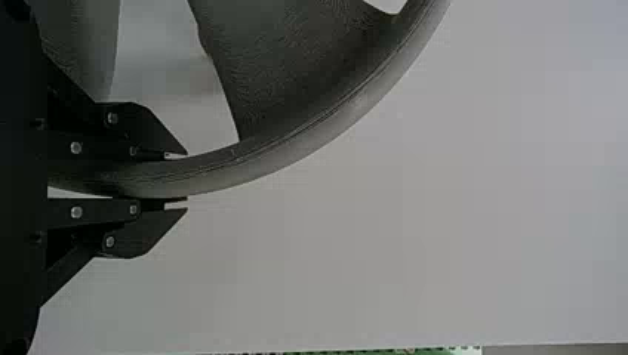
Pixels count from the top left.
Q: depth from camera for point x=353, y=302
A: 332 millimeters.
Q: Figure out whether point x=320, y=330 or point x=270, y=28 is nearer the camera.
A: Point x=270, y=28.
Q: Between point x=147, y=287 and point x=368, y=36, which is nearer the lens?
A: Point x=368, y=36.
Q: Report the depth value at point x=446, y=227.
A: 349 millimeters.
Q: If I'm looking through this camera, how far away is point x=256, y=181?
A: 332 millimeters.
